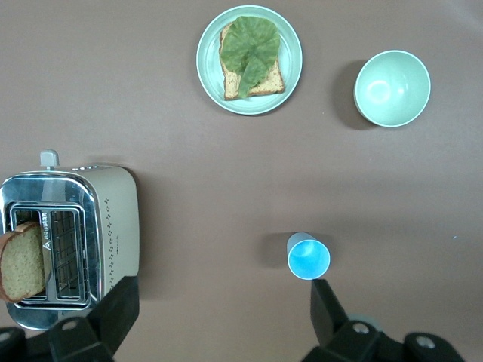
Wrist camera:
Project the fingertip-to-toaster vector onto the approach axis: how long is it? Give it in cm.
26.6

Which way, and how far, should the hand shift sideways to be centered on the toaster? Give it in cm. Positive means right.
-22.7

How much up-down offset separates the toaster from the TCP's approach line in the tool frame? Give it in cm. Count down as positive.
-0.5

